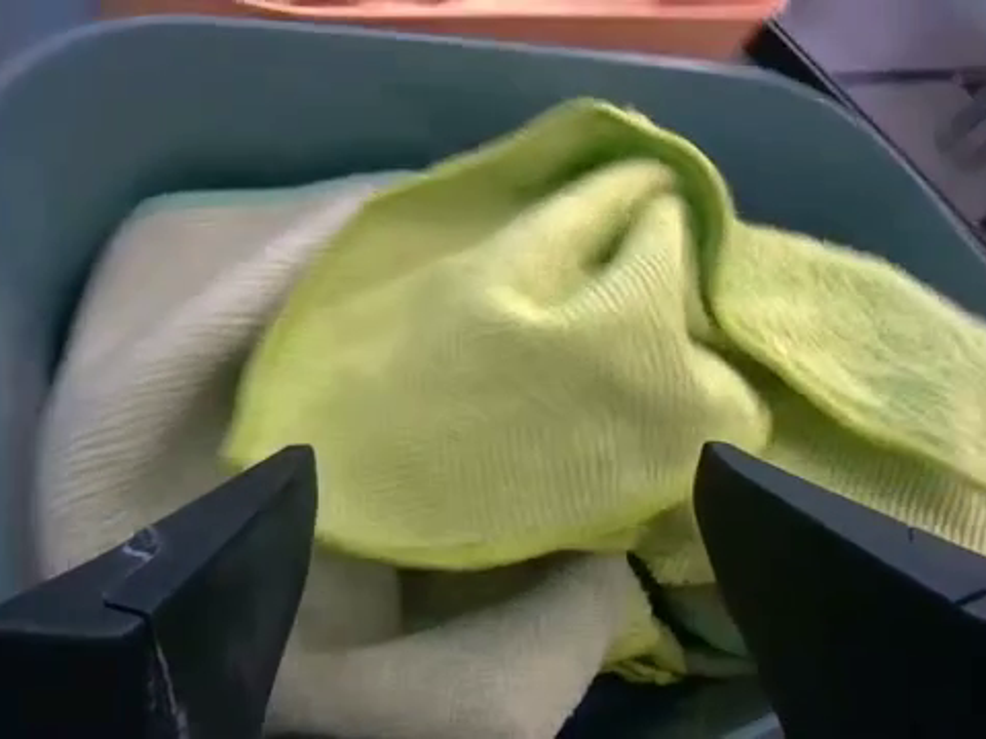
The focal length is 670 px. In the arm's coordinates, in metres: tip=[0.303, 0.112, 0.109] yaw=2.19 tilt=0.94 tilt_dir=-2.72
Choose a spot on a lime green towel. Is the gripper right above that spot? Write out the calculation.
Lime green towel: pixel (504, 329)
Spot straight below the gripper: (491, 520)
Gap right in the picture ≈ -0.004 m
Gap up in the picture ≈ 0.029 m
Picture right, in the arm's axes = (cos(yaw), sin(yaw)) = (cos(2.19), sin(2.19)) = (-0.580, 0.814)
Picture up, in the arm's axes = (-sin(yaw), cos(yaw)) = (-0.814, -0.580)
Move = gap right × picture right + gap up × picture up = -0.004 × (-0.580, 0.814) + 0.029 × (-0.814, -0.580) = (-0.021, -0.020) m
Target = tip + move = (0.303, 0.112) + (-0.021, -0.020) = (0.282, 0.092) m
Length of the move = √((-0.021)² + (-0.020)²) = 0.029 m
Lined up (within 0.02 m)? 0.029 ≥ 0.02, so no
